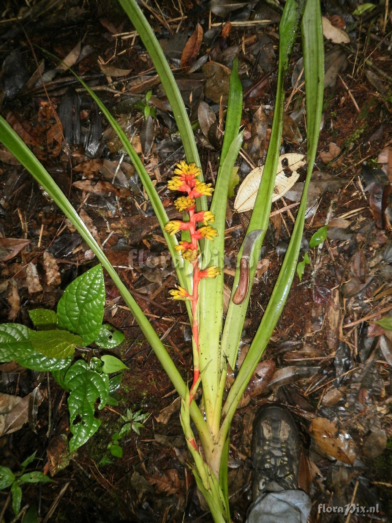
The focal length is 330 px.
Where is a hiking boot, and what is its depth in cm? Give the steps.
Location: (275, 450)
Opposite edges: (272, 491), (276, 405)
Apparent span = √((276 − 272)² + (491 − 405)²) = 86 px
Physical span ≈ 17.3 cm
Depth = focal length × physical span ÷ apparent span = 330 × 17.3 ÷ 86 = 66.4 cm
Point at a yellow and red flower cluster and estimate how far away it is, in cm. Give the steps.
Location: (195, 217)
Opposite edges: (188, 165), (195, 299)
Apparent span = √((195 − 188)² + (299 − 165)²) = 134 px
Physical span ≈ 21.1 cm
Depth = focal length × physical span ÷ apparent span = 330 × 21.1 ÷ 134 = 52.0 cm
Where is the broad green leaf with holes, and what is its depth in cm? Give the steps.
Location: (84, 400)
Opposite edges: (81, 445), (86, 363)
Apparent span = √((86 − 81)² + (445 − 363)²) = 82 px
Physical span ≈ 14.8 cm
Depth = focal length × physical span ÷ apparent span = 330 × 14.8 ÷ 82 = 59.6 cm
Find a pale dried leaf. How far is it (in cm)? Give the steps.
Location: (279, 182)
Opposite edges: (234, 204), (305, 158)
Apparent span = √((305 − 234)² + (204 − 158)²) = 85 px
Physical span ≈ 17.8 cm
Depth = focal length × physical span ÷ apparent span = 330 × 17.8 ÷ 85 = 69.1 cm
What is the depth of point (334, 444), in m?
0.662
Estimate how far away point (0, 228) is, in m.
0.740
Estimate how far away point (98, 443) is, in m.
0.683
